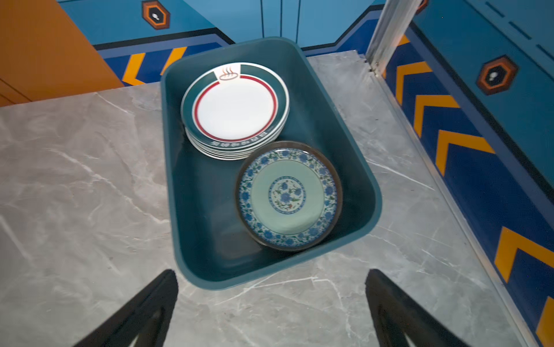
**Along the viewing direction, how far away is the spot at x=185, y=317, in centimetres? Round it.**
25 centimetres.

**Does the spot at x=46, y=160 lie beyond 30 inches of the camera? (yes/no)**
No.

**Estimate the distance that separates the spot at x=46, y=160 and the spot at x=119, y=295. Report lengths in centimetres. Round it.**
28 centimetres.

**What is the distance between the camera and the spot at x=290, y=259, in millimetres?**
205 millimetres.

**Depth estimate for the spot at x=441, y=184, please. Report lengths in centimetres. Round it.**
36 centimetres.

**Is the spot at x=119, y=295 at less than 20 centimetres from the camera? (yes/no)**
No.

